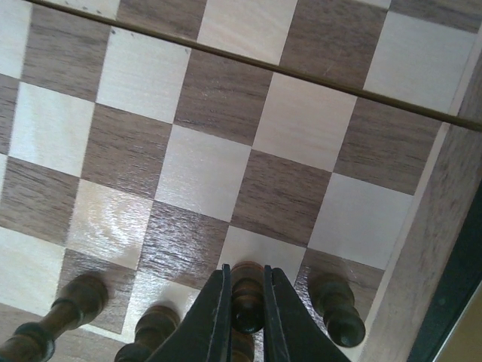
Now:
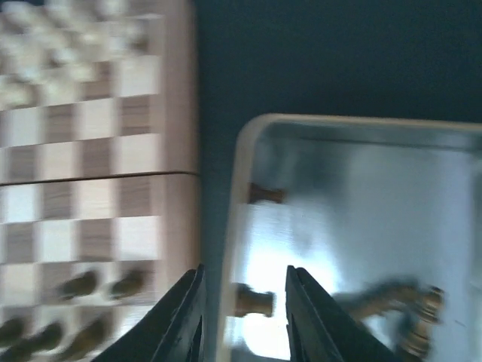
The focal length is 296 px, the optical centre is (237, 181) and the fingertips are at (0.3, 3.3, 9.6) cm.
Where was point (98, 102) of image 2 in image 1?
out of view
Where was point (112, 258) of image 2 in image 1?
[306, 241]
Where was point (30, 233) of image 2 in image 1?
[159, 143]
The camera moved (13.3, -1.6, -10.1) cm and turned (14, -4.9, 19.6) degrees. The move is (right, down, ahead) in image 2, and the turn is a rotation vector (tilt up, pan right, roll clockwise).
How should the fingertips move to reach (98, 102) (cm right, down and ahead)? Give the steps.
Match in image 1: out of view, so can't triangulate
Depth ≈ 21.7 cm
Right of the camera = (x - centre x) * depth / focal length = (98 - 237) * 21.7 / 296 = -10.2 cm
Down from the camera = (y - centre y) * depth / focal length = (102 - 181) * 21.7 / 296 = -5.8 cm
Offset = (right, down, depth) - fingertips = (-10.2, -5.8, 21.7) - (0.3, 3.3, 9.6) = (-10.5, -9.1, 12.1) cm
Would closing now pinch that exact spot? no
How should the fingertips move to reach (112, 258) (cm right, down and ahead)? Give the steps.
Match in image 1: (306, 241)
Lens distortion: small
With the camera's turn undone = (306, 241) rotated by (-14, 4.9, -19.6) degrees = (370, 288)
Disparity in x = 370 - 112 = 258 px
Pixels from centre = 370 - 237 = 133 px
Depth = (focal length * move right - pixels from centre * move ahead) / disparity = (296 * 13.3 - 133 * (-10.1)) / 258 = (3936.8 - (-1343.3)) / 258 = 5280.1 / 258 = 20.5 cm
Right of the camera = (x - centre x) * depth / focal length = (112 - 237) * 20.5 / 296 = -8.7 cm
Down from the camera = (y - centre y) * depth / focal length = (258 - 181) * 20.5 / 296 = 5.3 cm
Offset = (right, down, depth) - fingertips = (-8.7, 5.3, 20.5) - (0.3, 3.3, 9.6) = (-9.0, 2.0, 10.9) cm
Would closing now pinch that exact spot? no
